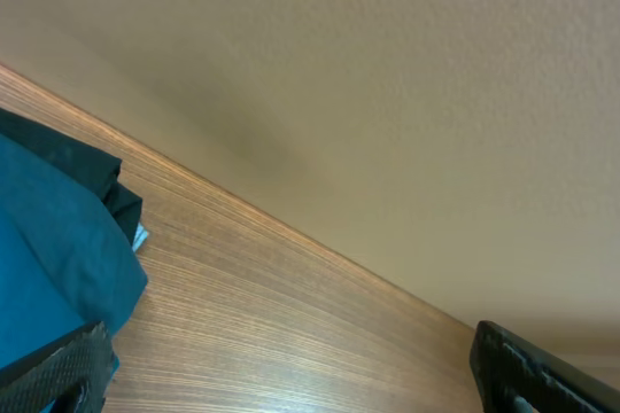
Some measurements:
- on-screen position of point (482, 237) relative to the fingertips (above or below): above
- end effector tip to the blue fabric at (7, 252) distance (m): 0.171
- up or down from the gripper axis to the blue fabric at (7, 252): down
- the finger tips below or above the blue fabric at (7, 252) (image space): below
